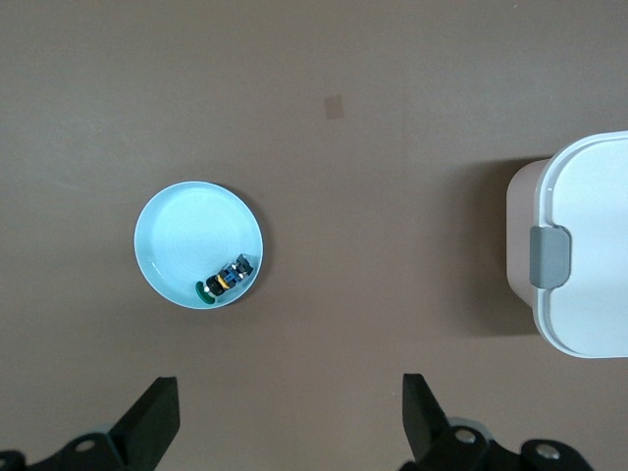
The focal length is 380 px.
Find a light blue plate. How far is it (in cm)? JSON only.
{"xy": [182, 231], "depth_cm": 55.1}
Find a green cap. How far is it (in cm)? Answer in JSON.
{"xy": [202, 292], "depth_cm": 53.4}
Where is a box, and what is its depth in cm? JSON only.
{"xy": [590, 255], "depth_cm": 38.0}
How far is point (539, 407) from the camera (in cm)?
57.3
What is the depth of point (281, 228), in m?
0.545
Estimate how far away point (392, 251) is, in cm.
54.3
